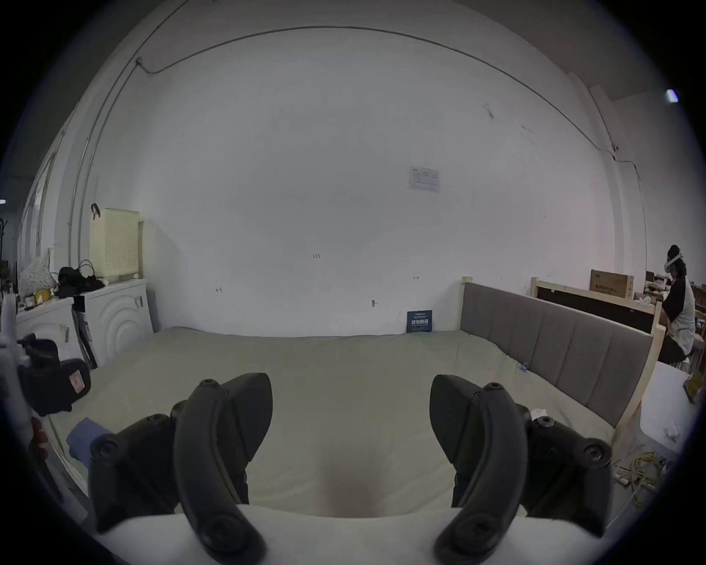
### Please tell me the depth of the point at (x=259, y=363) as seen from the camera. Measure in cm.
81.2 centimetres

### Camera-to-point at (x=453, y=268) range? Measure in cm.
128.7 centimetres

### Between the point at (x=510, y=225) and the point at (x=269, y=152), which is further from where the shot was taken?
the point at (x=510, y=225)

